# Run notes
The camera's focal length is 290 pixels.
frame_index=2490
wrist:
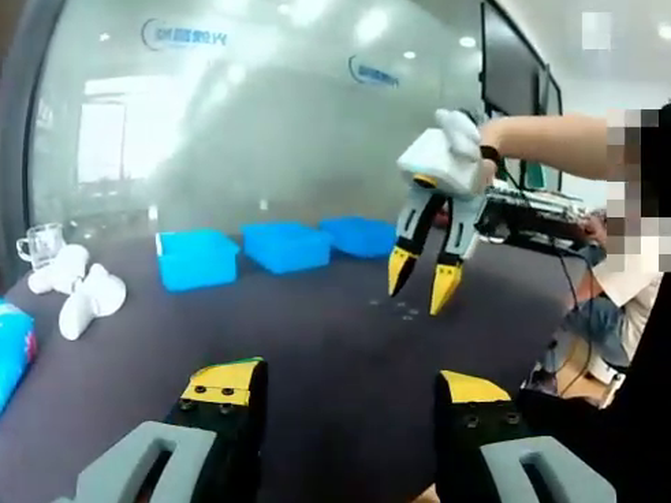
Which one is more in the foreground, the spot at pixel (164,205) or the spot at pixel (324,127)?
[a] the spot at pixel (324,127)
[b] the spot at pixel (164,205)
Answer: [b]
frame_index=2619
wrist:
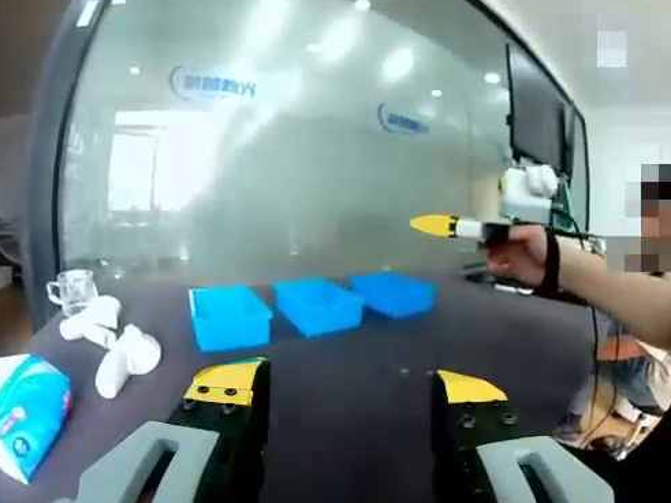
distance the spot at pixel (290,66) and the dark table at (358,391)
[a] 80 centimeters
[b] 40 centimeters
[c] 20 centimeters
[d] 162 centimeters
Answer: [a]
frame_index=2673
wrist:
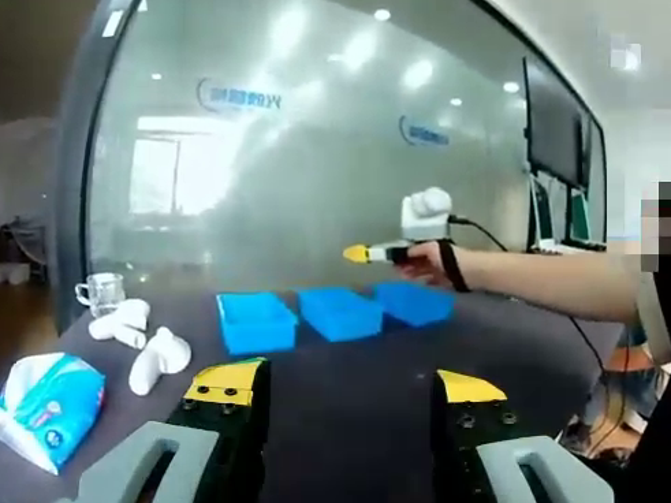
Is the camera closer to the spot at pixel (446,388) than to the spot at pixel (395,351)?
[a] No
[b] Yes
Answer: [b]
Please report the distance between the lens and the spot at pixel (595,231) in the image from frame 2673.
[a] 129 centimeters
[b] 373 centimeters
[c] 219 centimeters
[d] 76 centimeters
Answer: [c]
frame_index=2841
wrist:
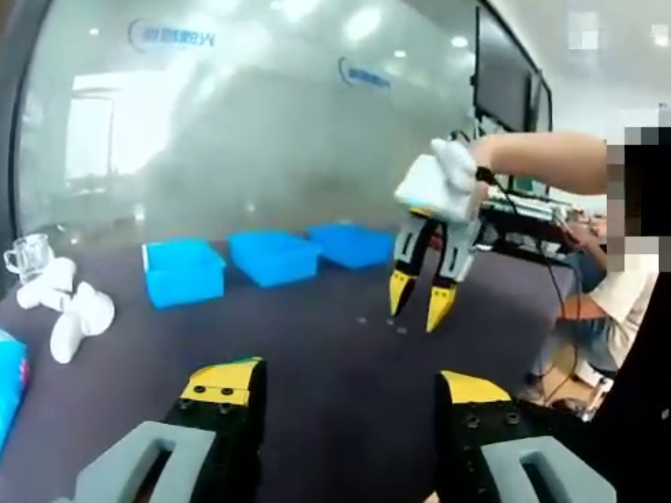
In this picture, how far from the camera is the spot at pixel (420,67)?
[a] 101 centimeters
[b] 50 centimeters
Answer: [a]
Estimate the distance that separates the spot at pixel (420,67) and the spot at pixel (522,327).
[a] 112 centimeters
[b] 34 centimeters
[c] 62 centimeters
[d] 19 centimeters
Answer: [a]
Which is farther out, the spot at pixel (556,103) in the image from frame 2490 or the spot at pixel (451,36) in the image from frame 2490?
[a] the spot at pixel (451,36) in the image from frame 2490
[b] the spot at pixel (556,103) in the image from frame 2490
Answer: [b]
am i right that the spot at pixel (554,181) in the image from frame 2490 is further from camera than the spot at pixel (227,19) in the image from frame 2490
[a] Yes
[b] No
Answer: [a]
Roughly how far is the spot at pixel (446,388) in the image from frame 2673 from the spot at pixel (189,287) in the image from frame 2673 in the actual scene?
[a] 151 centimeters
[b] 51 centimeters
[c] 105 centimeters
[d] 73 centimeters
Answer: [d]
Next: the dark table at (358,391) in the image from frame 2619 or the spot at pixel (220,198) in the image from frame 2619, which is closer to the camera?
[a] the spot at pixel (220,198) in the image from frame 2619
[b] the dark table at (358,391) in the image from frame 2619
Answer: [b]
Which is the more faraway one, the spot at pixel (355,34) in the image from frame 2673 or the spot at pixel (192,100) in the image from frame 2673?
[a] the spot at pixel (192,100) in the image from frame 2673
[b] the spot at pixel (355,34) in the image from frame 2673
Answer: [b]
